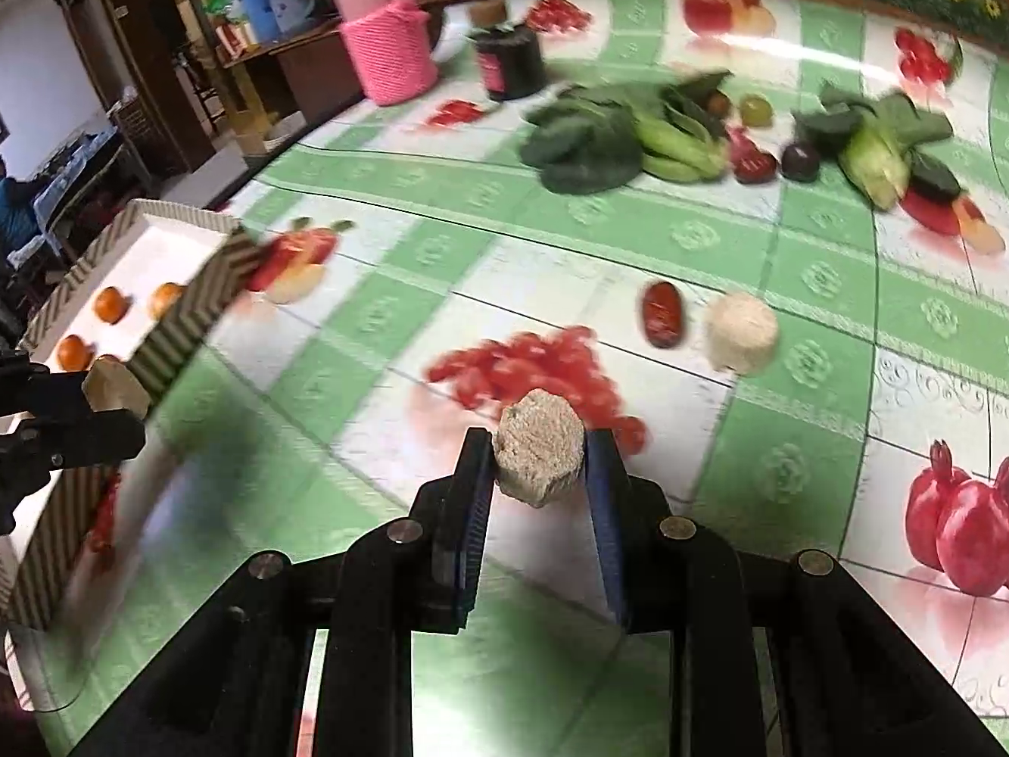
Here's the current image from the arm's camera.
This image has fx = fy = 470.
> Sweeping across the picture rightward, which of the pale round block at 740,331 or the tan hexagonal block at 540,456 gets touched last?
The pale round block.
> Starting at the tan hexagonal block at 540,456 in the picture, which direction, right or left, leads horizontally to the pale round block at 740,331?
Right.
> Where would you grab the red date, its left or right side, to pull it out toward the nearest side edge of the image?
Right.
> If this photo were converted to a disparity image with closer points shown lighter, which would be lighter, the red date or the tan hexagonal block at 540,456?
The tan hexagonal block.
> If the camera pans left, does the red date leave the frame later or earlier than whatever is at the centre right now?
Earlier.
